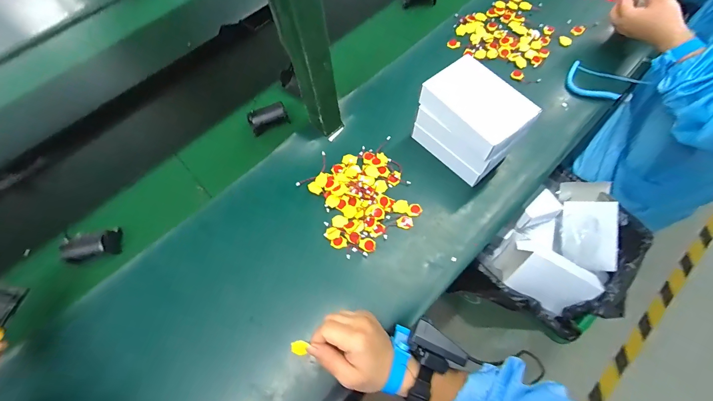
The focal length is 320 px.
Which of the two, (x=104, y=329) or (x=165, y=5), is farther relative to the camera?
(x=165, y=5)

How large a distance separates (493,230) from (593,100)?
12.99 inches

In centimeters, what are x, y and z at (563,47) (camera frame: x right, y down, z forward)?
(42.0, -30.9, 64.2)

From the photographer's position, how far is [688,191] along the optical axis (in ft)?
2.275

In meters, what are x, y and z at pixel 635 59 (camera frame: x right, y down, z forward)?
(0.547, -0.277, 0.624)

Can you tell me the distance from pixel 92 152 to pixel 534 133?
0.820 m

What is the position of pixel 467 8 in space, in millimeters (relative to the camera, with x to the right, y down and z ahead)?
(239, -415, 686)

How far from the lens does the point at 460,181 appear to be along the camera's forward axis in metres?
0.524

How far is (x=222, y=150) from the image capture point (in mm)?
601

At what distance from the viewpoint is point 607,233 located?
23.76 inches

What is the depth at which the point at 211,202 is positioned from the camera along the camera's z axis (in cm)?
52.0

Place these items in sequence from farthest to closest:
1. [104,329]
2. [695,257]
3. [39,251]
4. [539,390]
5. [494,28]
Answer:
[695,257] > [494,28] > [39,251] > [104,329] > [539,390]

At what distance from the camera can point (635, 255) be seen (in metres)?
0.623

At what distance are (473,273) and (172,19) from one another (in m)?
0.957

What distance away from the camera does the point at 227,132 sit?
0.597 m

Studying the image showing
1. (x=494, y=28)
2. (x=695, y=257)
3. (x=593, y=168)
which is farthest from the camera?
(x=695, y=257)

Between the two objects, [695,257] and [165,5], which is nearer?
[165,5]

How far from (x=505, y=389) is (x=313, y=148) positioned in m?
0.432

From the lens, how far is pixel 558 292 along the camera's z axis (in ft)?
2.064

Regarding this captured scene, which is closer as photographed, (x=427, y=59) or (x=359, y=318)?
(x=359, y=318)

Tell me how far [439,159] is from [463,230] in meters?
0.131

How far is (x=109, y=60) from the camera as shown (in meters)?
0.777

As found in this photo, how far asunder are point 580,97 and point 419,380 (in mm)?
560
